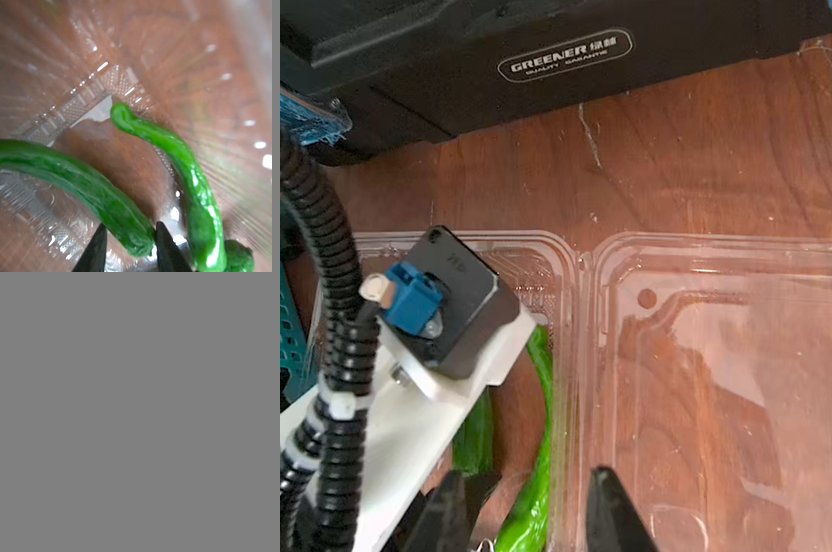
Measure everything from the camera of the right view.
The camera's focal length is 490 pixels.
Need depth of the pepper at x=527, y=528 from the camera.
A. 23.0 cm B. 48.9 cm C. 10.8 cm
A

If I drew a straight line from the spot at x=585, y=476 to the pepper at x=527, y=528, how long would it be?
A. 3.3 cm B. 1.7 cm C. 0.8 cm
A

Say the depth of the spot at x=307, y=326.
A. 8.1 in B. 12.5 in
B

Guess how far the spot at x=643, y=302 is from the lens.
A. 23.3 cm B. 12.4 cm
A

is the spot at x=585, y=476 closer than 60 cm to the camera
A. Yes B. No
A

